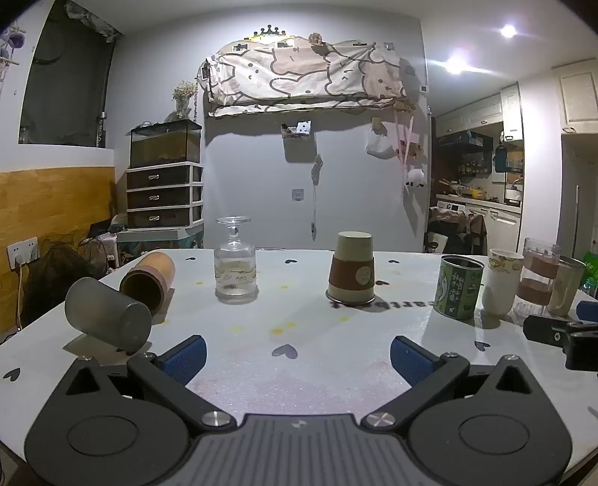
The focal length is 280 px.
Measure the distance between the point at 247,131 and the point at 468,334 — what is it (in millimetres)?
1232

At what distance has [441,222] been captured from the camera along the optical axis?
4.439 ft

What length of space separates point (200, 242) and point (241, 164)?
42.3 centimetres

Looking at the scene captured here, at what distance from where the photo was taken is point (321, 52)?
40.52 inches

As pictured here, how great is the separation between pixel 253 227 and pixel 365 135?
69.7cm

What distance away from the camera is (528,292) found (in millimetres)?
347

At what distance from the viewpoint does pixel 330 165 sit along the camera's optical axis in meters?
1.23

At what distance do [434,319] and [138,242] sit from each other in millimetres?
1118

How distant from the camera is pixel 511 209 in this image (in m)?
1.72

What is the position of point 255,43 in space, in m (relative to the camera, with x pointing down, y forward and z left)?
(-1.138, 1.027, 0.212)

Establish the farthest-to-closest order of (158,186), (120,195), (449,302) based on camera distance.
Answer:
(120,195) → (158,186) → (449,302)

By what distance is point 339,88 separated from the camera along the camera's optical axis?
107.8 cm

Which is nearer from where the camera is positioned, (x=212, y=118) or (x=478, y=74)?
(x=212, y=118)

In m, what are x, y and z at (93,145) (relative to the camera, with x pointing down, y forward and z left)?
(-0.687, 1.085, 1.098)

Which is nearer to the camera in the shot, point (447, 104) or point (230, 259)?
point (230, 259)

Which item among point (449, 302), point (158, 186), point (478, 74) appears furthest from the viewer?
point (478, 74)

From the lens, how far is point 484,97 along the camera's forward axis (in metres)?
1.78

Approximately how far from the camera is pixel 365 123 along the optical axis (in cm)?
115.9

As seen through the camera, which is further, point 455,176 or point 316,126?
point 455,176

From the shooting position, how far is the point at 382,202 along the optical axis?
4.189 ft

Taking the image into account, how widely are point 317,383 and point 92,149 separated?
1.48 m

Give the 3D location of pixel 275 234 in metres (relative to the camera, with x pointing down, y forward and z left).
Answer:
(-0.188, 1.337, 0.111)

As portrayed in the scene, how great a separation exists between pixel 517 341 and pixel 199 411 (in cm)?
40.9
